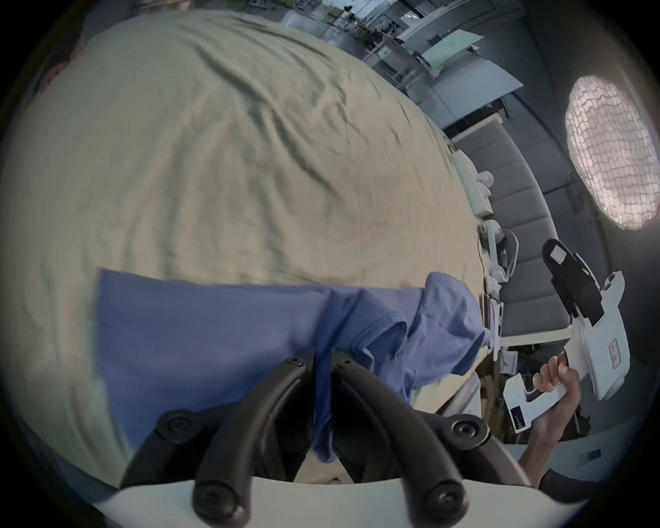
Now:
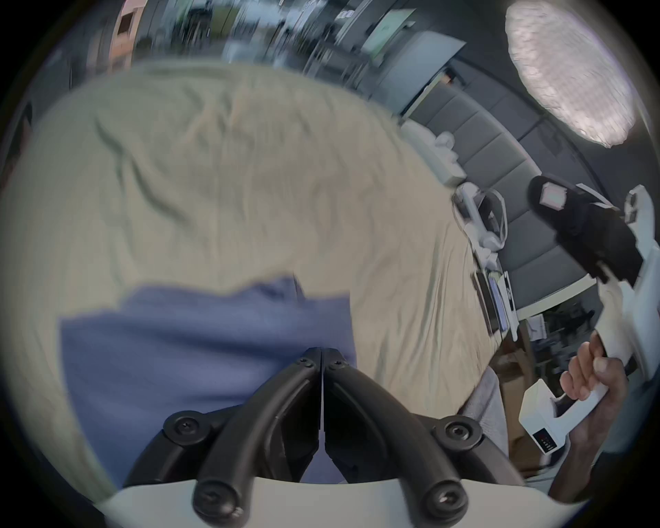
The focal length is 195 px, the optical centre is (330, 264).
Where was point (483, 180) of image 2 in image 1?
[505, 221]
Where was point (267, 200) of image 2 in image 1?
[384, 201]
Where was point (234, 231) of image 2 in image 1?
[368, 219]
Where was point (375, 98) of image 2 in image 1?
[423, 107]
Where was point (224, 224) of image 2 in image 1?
[362, 211]
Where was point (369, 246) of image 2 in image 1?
[433, 255]
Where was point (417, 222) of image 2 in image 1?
[456, 244]
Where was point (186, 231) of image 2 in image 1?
[336, 206]
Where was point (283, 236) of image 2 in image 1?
[394, 233]
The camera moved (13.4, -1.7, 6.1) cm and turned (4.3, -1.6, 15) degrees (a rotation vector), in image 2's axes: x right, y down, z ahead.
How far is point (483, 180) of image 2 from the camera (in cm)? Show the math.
In image 1: (505, 221)
Lens distortion: too large to triangulate
Depth by eye ≈ 59.3 cm
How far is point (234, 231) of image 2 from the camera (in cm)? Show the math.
In image 1: (368, 219)
Lens distortion: too large to triangulate
Depth by eye ≈ 17.6 cm
